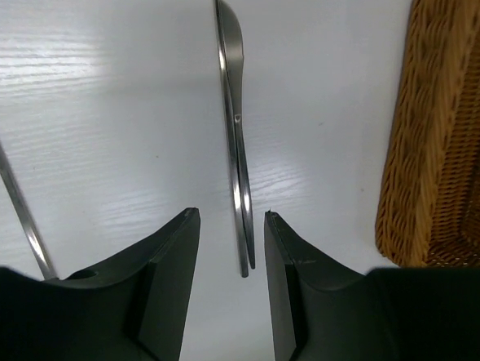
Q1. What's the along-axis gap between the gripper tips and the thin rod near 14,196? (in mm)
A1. 42 millimeters.

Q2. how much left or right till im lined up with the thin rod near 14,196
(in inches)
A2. Left 5.7 inches.

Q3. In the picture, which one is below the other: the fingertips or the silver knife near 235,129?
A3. The fingertips.

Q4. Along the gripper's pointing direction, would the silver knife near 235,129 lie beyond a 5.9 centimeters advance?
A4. Yes.

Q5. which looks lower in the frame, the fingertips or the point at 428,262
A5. The point at 428,262.

